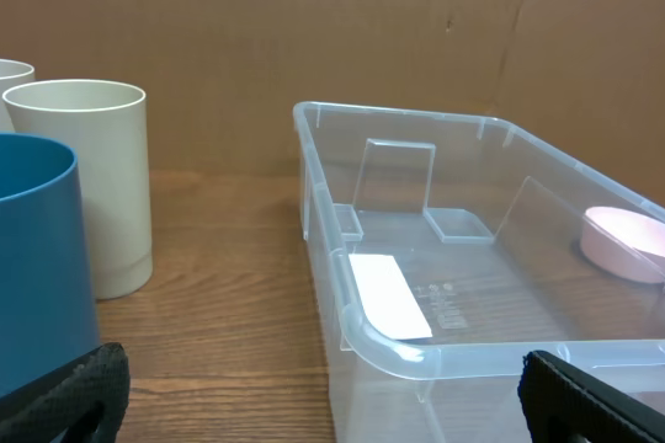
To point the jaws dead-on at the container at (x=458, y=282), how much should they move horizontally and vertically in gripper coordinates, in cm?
right 13.4 centimetres, down 16.3 centimetres
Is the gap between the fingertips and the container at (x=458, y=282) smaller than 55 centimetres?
yes
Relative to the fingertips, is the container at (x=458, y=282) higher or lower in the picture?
higher
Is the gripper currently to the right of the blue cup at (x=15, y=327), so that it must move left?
yes
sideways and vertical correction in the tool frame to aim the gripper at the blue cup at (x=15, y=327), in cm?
left 15.3 centimetres, down 6.0 centimetres
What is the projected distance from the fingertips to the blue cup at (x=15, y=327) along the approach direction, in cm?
8.1 centimetres
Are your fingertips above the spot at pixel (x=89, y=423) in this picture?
yes
